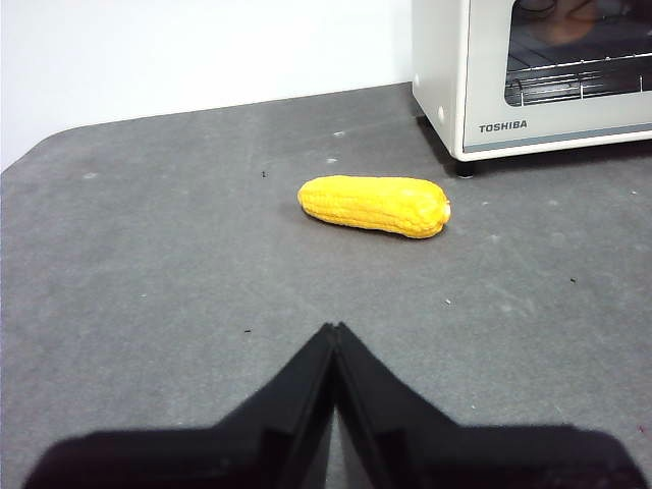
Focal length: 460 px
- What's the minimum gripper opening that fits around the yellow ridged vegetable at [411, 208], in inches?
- roughly 1.6 in
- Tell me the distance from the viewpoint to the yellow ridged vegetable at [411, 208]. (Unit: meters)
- 0.350 m or so.
